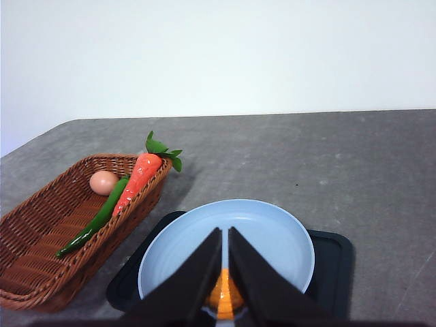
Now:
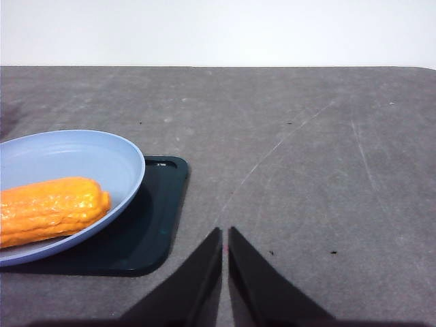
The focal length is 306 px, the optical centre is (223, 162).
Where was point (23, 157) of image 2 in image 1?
[207, 222]
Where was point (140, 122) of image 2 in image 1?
[297, 184]
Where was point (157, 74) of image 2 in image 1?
[307, 123]
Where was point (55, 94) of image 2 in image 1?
[220, 148]
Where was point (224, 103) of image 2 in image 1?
[384, 162]
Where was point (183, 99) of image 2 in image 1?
[337, 155]
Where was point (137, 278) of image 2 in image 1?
out of view
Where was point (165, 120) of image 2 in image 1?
[320, 182]
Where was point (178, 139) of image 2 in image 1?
[337, 208]
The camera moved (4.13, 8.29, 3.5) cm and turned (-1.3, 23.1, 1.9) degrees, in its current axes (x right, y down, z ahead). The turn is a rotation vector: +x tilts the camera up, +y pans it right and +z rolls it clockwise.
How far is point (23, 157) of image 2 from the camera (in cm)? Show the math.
In image 1: (207, 222)
Lens distortion: small
With the camera's turn undone = (207, 222) rotated by (1.3, -23.1, -1.9) degrees = (76, 224)
Parallax in y = 224 − 157 = 67 px
Pixels from centre = 224 − 162 = 62 px
Depth = (focal length × move down − pixels from centre × move ahead) ÷ parallax = (306 × 8.29 − 62 × 3.5) ÷ 67 = (2536.74 − 217) ÷ 67 = 2319.74 ÷ 67 = 34.6 cm
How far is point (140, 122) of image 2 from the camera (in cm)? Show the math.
In image 1: (297, 184)
Lens distortion: small
With the camera's turn undone = (297, 184) rotated by (1.3, -23.1, -1.9) degrees = (172, 176)
Parallax in y = 176 − 122 = 54 px
Pixels from centre = 176 − 162 = 14 px
Depth = (focal length × move down − pixels from centre × move ahead) ÷ parallax = (306 × 8.29 − 14 × 3.5) ÷ 54 = (2536.74 − 49) ÷ 54 = 2487.74 ÷ 54 = 46.1 cm
